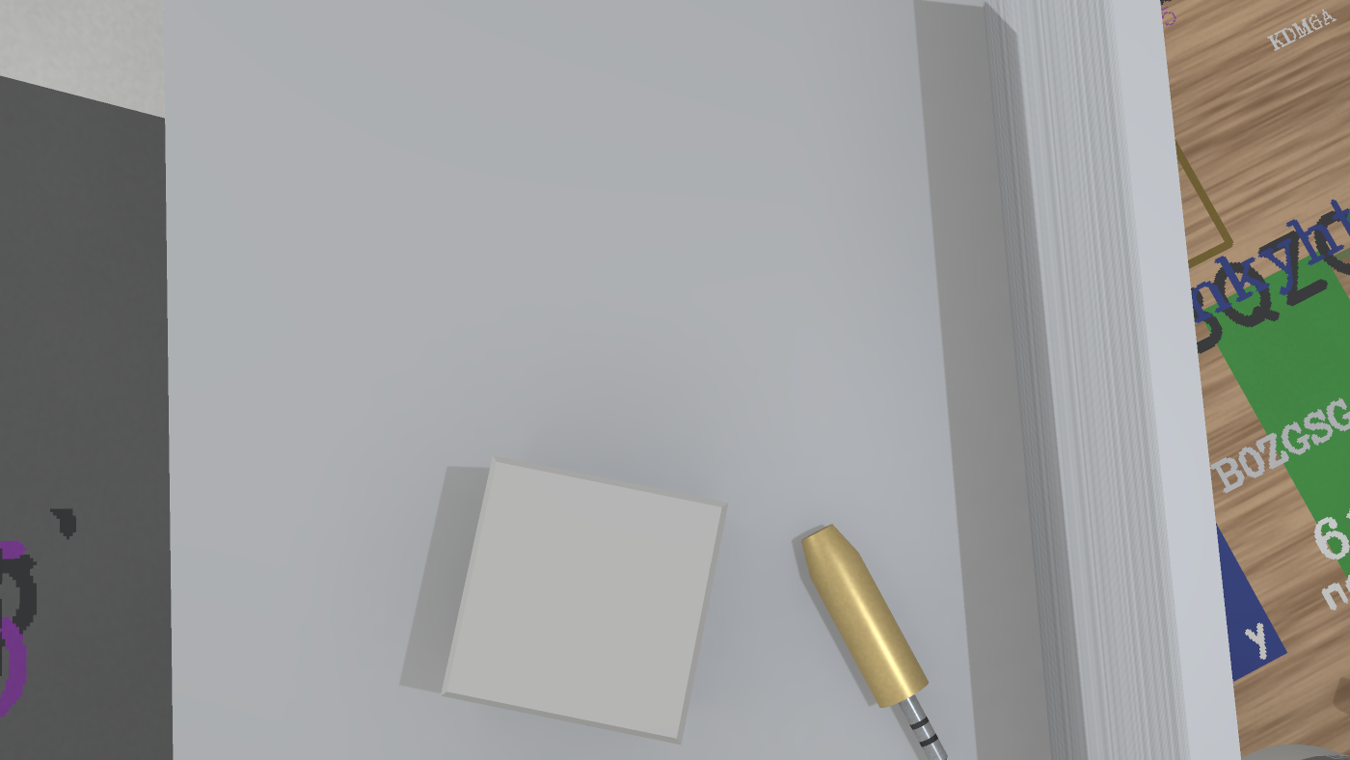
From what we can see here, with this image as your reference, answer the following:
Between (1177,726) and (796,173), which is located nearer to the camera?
(1177,726)

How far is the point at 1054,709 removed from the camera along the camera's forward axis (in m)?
0.26

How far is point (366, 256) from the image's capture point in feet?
0.89

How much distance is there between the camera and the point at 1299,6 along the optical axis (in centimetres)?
28.2

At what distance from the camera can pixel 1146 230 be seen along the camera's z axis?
19.9cm

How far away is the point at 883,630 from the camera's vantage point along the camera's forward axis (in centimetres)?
25.3

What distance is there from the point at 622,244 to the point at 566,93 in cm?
3.3

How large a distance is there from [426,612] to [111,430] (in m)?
0.12

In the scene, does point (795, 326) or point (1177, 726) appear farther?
point (795, 326)

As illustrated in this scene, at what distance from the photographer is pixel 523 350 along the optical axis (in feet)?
0.88

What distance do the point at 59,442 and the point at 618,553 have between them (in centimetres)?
10.1

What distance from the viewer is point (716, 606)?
0.26 meters

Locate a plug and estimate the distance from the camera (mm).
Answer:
[869, 630], 253 mm

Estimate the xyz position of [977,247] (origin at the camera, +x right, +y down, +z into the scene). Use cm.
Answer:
(6.0, -2.6, 27.2)

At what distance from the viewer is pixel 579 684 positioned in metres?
0.22

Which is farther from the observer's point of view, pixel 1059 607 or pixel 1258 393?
pixel 1258 393

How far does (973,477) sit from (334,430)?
12.4 cm

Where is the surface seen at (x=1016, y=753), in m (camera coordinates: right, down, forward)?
(0.065, 0.071, 0.261)
